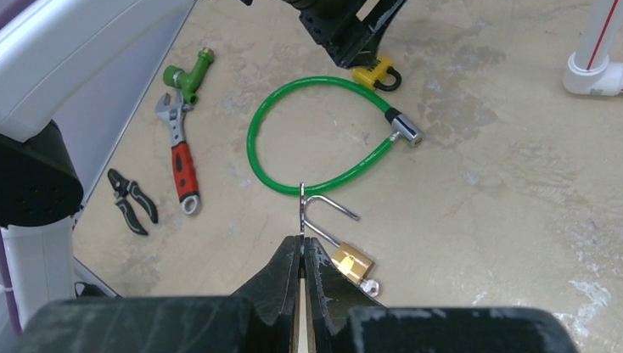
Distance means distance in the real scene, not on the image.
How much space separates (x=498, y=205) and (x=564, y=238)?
0.222 ft

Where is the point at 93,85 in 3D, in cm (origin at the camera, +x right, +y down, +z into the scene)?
(-42.2, -17.7, 70.8)

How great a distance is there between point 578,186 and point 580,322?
134 mm

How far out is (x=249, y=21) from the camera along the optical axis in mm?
670

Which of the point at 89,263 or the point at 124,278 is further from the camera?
the point at 89,263

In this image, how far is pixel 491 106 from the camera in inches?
17.43

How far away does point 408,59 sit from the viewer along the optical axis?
509 millimetres

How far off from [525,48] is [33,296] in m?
0.628

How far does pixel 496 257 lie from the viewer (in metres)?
0.388

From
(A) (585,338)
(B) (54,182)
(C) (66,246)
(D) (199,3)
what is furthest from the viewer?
(D) (199,3)

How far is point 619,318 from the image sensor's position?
0.332 metres

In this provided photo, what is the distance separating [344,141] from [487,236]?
0.215 metres

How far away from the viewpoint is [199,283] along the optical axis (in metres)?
0.531

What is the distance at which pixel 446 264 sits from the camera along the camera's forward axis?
1.331 feet

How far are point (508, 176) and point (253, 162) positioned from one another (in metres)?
0.339

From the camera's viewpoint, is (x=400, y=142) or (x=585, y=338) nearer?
(x=585, y=338)

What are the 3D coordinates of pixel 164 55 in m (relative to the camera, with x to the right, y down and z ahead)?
(-0.313, -0.257, 0.780)

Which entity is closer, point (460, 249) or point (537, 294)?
point (537, 294)

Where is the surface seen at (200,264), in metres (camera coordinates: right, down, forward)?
(-0.164, 0.130, 0.541)

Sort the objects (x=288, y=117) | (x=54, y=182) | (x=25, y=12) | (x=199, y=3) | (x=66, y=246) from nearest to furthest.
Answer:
(x=25, y=12) < (x=54, y=182) < (x=66, y=246) < (x=288, y=117) < (x=199, y=3)

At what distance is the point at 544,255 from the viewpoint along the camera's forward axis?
371 mm

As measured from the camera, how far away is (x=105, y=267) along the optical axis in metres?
0.621

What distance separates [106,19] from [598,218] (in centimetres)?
46.7
